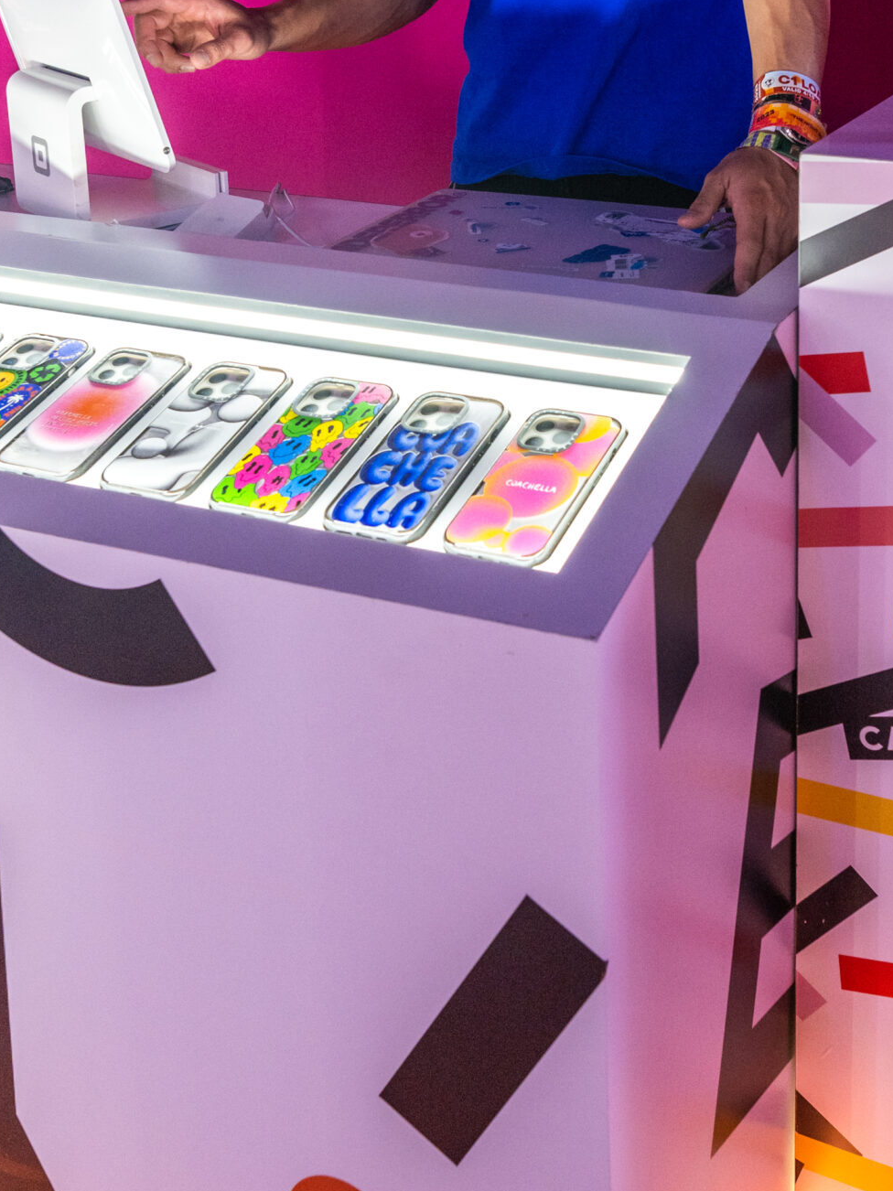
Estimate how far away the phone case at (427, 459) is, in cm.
134.3
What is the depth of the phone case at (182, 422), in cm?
143.0
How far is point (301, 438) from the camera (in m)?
1.394
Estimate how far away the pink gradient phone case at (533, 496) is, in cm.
128.1
